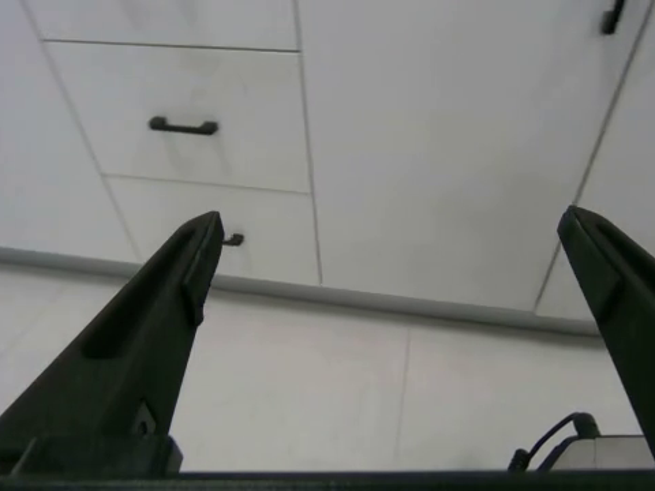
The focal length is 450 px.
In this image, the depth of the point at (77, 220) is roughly 87.6 centimeters.
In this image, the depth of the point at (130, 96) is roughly 67.2 centimeters.
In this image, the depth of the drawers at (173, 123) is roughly 68.3 centimeters.
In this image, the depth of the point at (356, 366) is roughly 80.8 centimeters.
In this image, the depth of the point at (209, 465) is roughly 71.7 centimeters.
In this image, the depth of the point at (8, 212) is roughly 91.0 centimeters.
